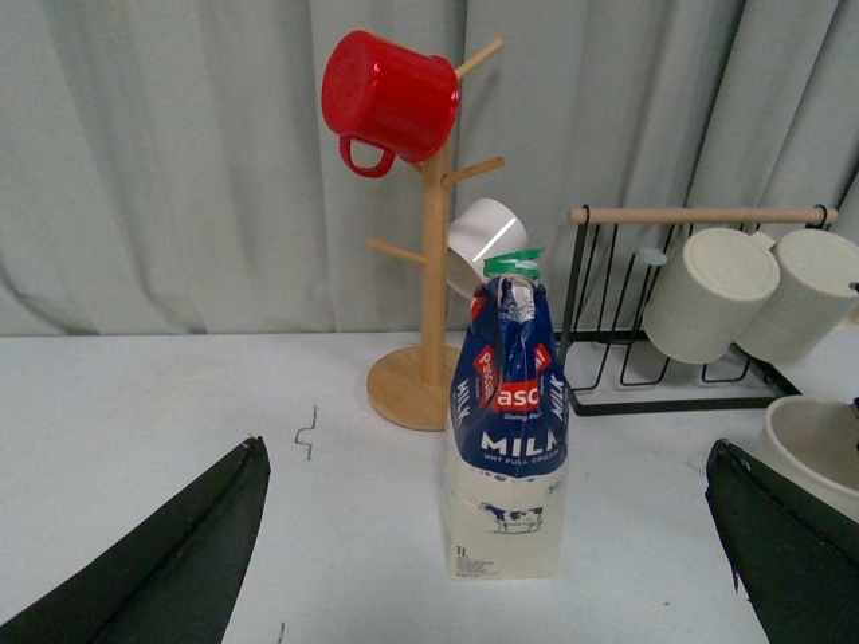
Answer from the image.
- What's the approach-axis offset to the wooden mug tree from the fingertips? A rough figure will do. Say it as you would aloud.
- fourteen inches
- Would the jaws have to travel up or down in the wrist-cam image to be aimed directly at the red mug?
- up
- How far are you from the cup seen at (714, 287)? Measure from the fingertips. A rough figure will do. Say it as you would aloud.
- fifteen inches
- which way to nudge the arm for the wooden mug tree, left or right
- left
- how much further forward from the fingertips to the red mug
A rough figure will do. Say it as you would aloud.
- eleven inches
